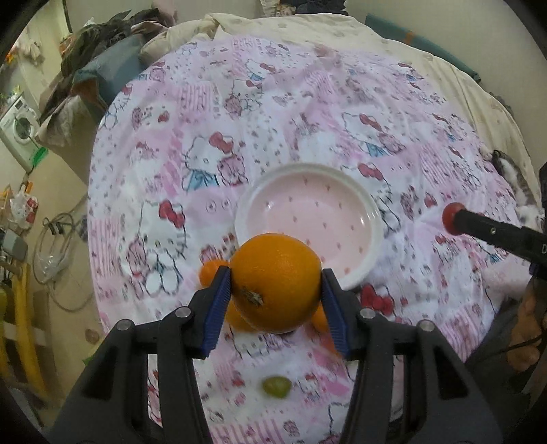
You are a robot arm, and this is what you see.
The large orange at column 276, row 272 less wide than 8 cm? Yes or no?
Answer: yes
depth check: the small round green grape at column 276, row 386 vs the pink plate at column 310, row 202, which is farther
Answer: the pink plate
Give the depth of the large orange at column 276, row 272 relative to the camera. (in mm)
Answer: about 104 mm
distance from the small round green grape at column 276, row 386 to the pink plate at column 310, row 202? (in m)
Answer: about 0.255 m
